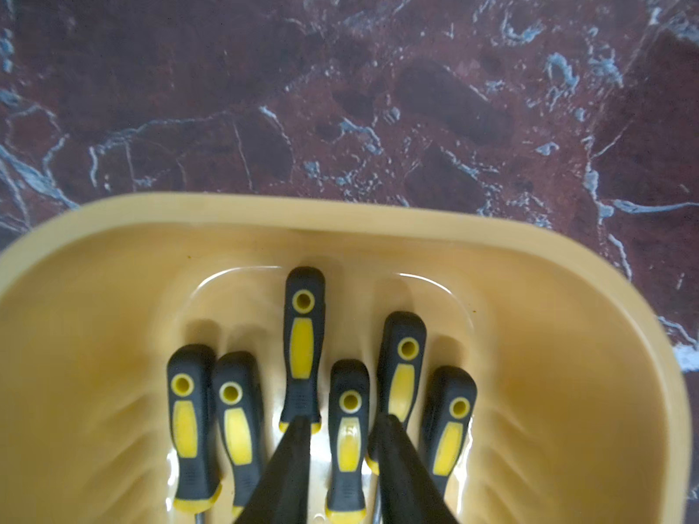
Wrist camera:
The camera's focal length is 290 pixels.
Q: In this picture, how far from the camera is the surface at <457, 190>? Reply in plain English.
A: The distance from the camera to the surface at <457, 190> comes out to 127 mm.
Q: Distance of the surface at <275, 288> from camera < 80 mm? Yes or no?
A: No.
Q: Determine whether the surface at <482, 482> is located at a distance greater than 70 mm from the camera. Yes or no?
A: Yes.
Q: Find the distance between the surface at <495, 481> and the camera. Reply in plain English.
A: Measured from the camera, the surface at <495, 481> is 127 mm away.
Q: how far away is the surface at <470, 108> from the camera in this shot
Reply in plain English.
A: The picture puts the surface at <470, 108> at a depth of 125 mm.
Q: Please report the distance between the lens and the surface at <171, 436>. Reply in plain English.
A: The surface at <171, 436> has a depth from the camera of 112 mm.
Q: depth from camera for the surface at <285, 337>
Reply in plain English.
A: The depth of the surface at <285, 337> is 111 mm.
